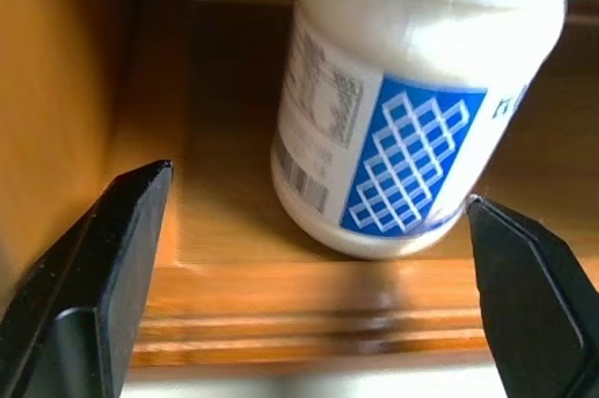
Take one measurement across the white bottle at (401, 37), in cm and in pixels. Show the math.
Physical span ≈ 4.7 cm
Opposite edges: (295, 16), (540, 65)
Span in the image = √((540 - 295)² + (65 - 16)²) = 250 px
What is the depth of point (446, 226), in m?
0.127
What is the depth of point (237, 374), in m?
0.116
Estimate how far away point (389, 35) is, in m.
0.091
